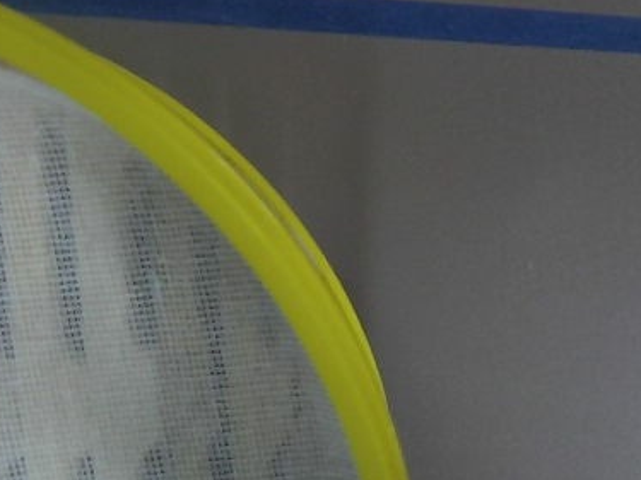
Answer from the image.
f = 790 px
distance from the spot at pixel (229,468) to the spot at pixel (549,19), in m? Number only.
0.144

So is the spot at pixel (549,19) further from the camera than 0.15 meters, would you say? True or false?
True.

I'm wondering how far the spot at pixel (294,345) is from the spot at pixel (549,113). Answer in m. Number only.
0.105

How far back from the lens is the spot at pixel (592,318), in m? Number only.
0.222

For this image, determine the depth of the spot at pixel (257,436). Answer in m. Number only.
0.165

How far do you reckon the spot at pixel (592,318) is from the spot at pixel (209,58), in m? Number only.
0.127

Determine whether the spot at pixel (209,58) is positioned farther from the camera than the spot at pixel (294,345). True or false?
True.

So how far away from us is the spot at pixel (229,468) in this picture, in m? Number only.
0.167

